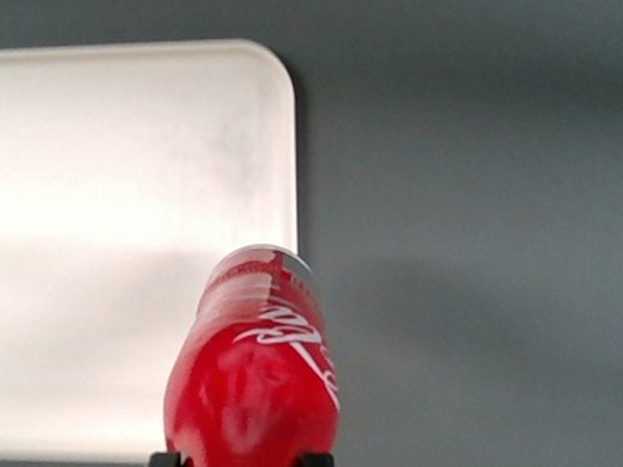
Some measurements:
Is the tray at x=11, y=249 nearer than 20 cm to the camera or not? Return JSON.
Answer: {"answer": false}
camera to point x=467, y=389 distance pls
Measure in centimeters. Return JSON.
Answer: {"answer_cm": 42.7}
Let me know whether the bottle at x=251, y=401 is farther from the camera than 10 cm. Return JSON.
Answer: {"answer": true}
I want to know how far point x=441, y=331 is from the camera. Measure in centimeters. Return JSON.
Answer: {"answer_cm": 42.3}
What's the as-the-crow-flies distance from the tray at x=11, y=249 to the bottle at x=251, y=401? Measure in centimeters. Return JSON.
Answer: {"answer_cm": 32.5}
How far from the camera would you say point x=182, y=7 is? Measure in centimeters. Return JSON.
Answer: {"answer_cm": 40.1}
